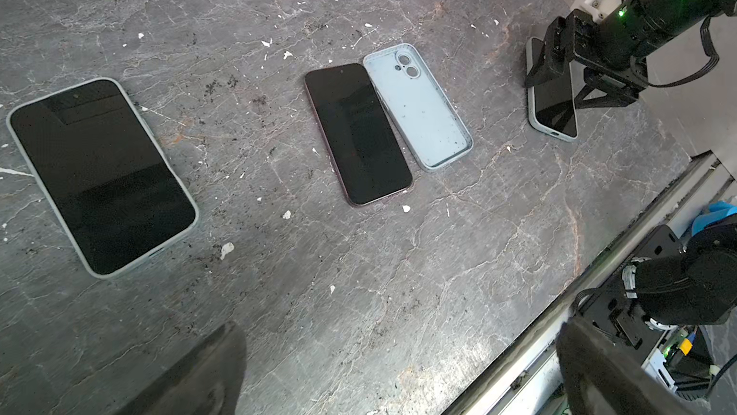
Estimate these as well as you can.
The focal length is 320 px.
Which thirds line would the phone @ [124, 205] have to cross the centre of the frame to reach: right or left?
right
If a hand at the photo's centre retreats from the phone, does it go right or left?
right
